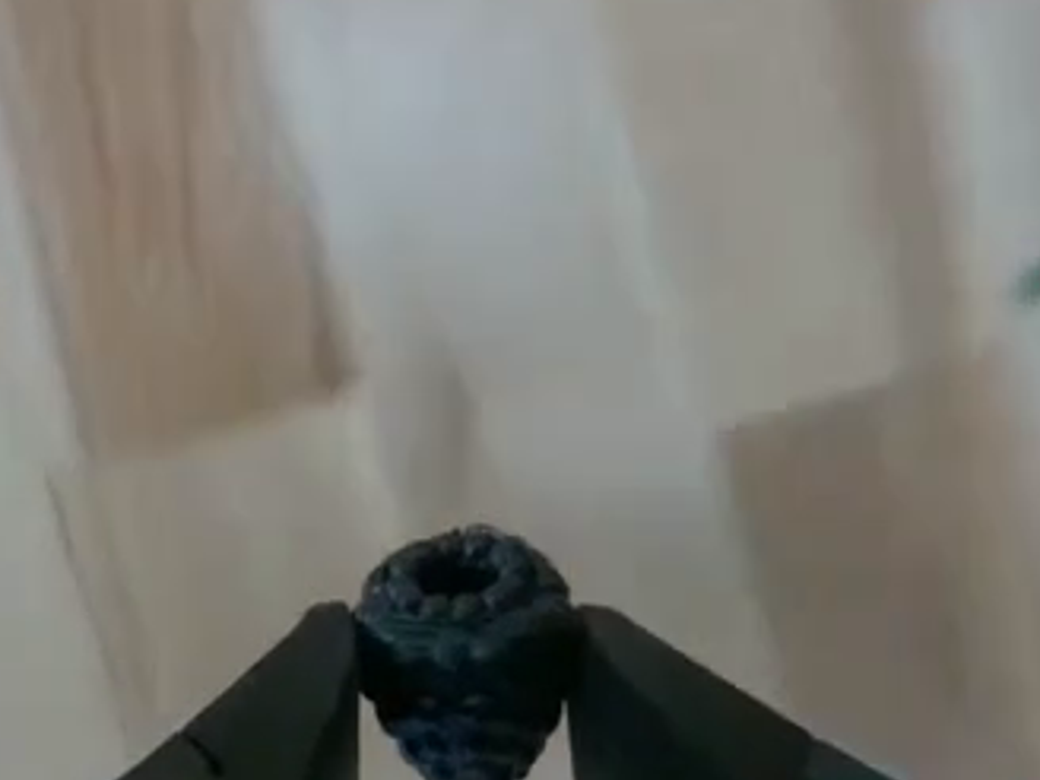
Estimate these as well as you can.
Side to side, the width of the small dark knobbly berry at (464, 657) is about 2.2 cm.
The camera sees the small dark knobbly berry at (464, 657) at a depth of 9.6 cm.
